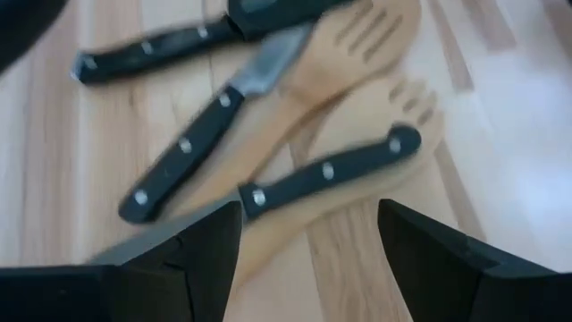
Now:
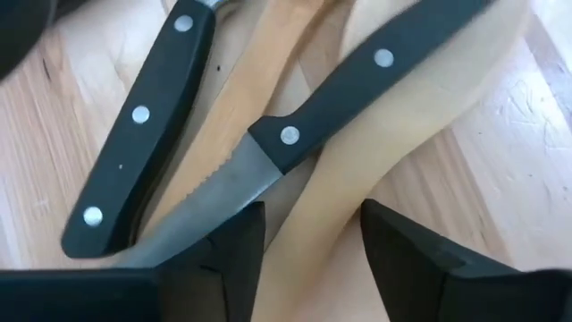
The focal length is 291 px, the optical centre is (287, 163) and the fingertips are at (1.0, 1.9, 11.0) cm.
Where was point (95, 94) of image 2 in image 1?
[156, 120]
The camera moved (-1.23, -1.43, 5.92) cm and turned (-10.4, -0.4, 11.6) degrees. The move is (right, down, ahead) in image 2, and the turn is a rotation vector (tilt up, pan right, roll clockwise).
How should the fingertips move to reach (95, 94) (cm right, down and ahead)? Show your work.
Match in image 1: (156, 120)
Lens distortion: small
With the camera's turn undone = (156, 120) rotated by (10.4, 0.4, -11.6) degrees = (142, 93)
Parallax in x = 142 − 95 = 47 px
Pixels from centre = 142 − 287 = -145 px
Depth = (focal length × move right − pixels from centre × move ahead) ÷ parallax = (291 × (-1.23) − (-145) × 5.92) ÷ 47 = (-357.93 − (-858.4)) ÷ 47 = 500.47 ÷ 47 = 10.6 cm
Right of the camera = (x − centre x) × depth ÷ focal length = (95 − 287) × 10.6 ÷ 291 = -7.0 cm
Down from the camera = (y − centre y) × depth ÷ focal length = (94 − 163) × 10.6 ÷ 291 = -2.5 cm
From the fingertips = (right, down, depth) − fingertips = (-7.0, -2.5, 10.6) − (1.0, 1.9, 11.0) = (-8.0, -4.4, -0.4) cm
Between the fingers? no
